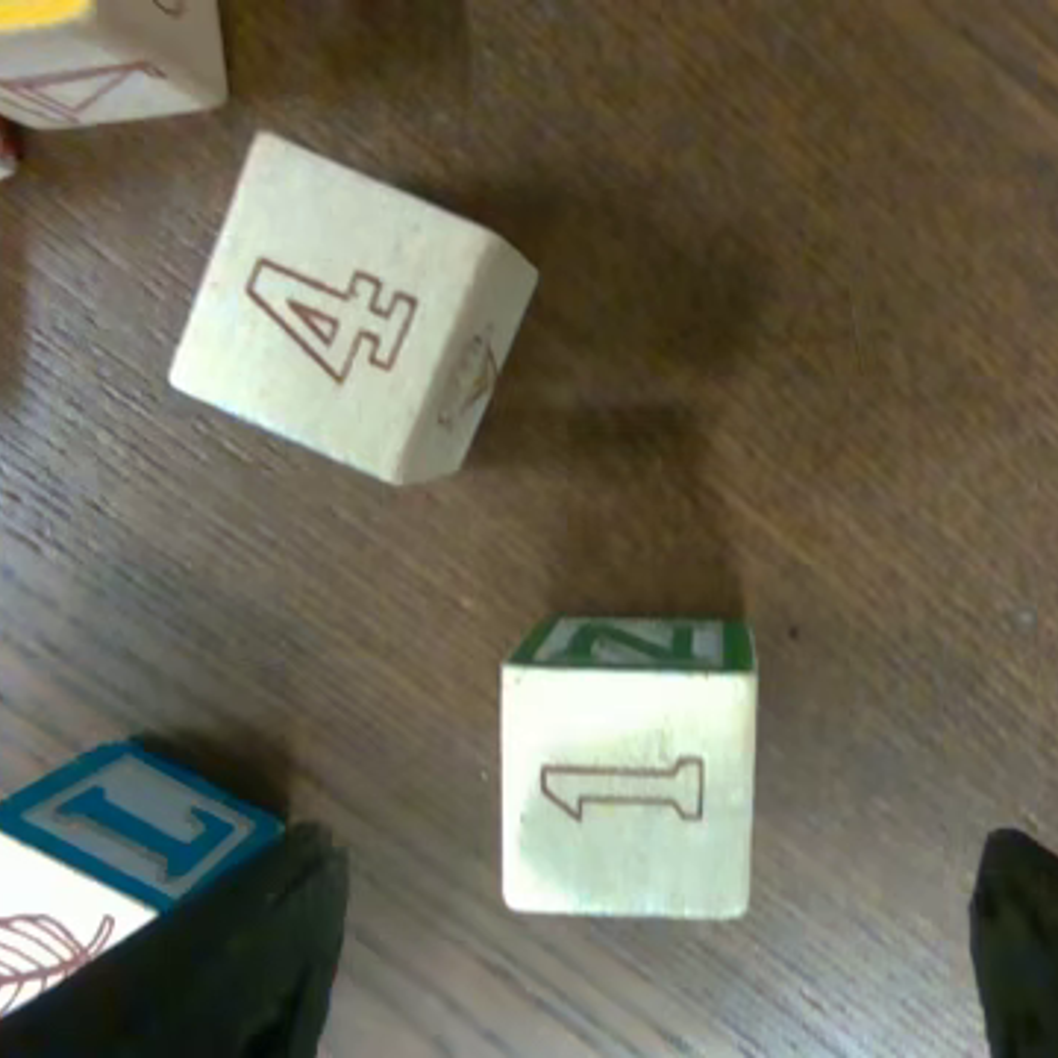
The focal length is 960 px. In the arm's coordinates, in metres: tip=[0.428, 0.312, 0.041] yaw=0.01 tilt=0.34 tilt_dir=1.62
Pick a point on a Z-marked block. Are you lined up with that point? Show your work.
Z-marked block: at (633, 692)
Going straight down, the gripper lands at: (654, 814)
Error right in the image ≈ -0.003 m
Error up in the image ≈ 0.015 m
Image right, in the arm's axes = (cos(yaw), sin(yaw)) = (cos(0.01), sin(0.01)) = (1.000, 0.010)
Image up, in the arm's axes = (-sin(yaw), cos(yaw)) = (-0.010, 1.000)
Move = error right × image right + error up × image up = -0.003 × (1.000, 0.010) + 0.015 × (-0.010, 1.000) = (-0.003, 0.015) m
Target = tip + move = (0.428, 0.312) + (-0.003, 0.015) = (0.425, 0.327) m
Distance to move = √((-0.003)² + 0.015²) = 0.015 m
Lined up (within 0.02 m)? 0.015 < 0.02, so yes
